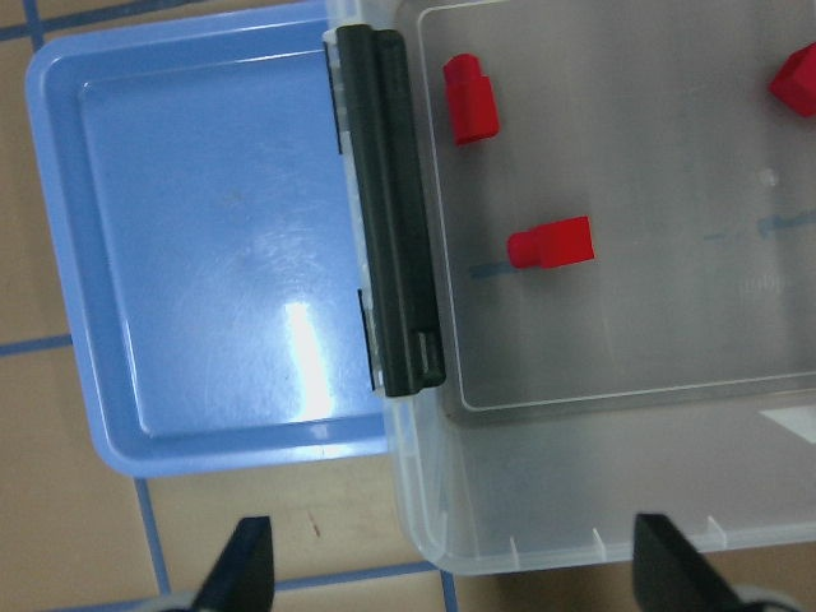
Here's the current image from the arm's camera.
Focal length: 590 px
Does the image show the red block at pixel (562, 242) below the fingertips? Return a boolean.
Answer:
False
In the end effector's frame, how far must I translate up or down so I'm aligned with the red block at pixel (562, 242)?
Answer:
0.076 metres up
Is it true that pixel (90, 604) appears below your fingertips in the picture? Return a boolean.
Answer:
True
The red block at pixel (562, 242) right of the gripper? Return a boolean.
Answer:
True
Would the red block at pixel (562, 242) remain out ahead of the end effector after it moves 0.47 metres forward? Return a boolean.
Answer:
False
